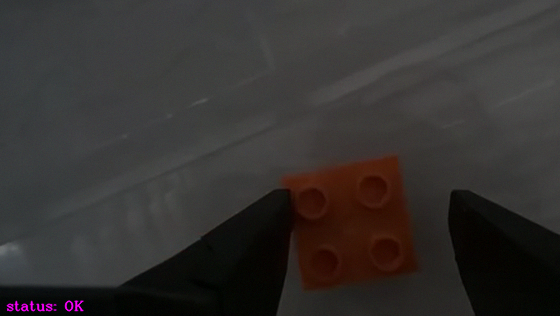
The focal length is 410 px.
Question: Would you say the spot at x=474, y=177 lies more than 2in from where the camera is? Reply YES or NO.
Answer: YES

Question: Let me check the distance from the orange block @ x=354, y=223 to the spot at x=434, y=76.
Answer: about 2.1in

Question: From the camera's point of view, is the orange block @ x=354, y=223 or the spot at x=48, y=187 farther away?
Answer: the spot at x=48, y=187

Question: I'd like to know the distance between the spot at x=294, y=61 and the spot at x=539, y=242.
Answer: about 3.3in

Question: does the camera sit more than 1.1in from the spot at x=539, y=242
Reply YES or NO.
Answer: YES

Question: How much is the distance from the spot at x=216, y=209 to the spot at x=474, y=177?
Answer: about 3.2in

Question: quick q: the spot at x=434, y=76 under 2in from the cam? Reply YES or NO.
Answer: NO

